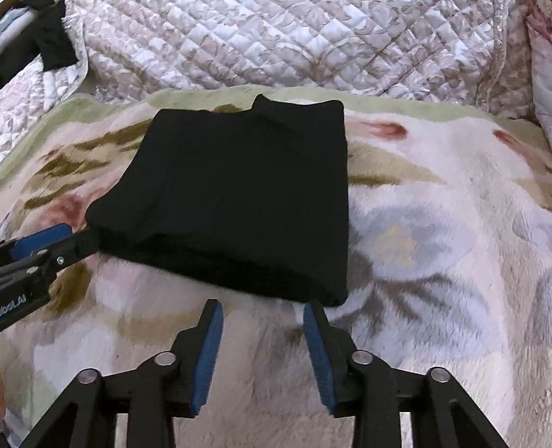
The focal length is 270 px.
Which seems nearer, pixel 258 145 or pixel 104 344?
pixel 104 344

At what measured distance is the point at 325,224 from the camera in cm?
15.9

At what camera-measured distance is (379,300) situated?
14.9 cm

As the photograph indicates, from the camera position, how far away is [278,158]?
0.204 m

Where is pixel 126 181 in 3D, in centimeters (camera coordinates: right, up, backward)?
(-12.7, 3.8, -20.2)

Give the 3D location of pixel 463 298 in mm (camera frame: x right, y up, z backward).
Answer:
(123, -46, -137)

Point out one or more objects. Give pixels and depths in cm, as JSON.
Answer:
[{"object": "pants", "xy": [246, 193], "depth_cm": 18.1}]

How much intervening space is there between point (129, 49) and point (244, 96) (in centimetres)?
26.5

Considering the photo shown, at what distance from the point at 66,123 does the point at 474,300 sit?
60.6 cm

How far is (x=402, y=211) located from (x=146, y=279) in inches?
7.67

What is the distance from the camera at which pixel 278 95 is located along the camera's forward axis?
1.085 feet

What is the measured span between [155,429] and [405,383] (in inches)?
2.87

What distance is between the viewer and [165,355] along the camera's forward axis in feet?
0.237

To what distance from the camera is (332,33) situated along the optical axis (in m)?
0.302

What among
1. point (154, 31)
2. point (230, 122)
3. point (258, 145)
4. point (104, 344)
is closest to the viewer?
point (104, 344)

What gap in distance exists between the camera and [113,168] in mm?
289

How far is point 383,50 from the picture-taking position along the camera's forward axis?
303 millimetres

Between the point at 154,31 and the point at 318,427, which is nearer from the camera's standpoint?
the point at 318,427
